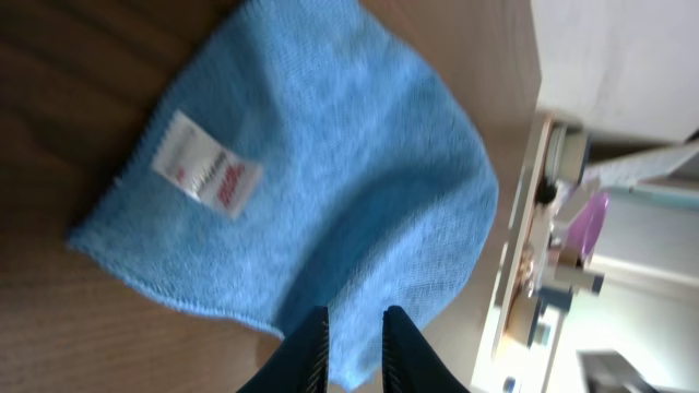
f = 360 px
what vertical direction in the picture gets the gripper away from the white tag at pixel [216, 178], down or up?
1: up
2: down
2
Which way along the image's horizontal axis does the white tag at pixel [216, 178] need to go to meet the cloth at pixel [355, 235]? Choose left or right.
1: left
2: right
2
